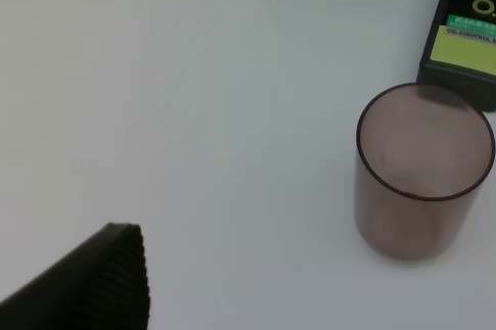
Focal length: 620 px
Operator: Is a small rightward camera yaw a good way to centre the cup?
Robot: yes
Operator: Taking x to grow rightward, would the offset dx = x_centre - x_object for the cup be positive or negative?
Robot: negative
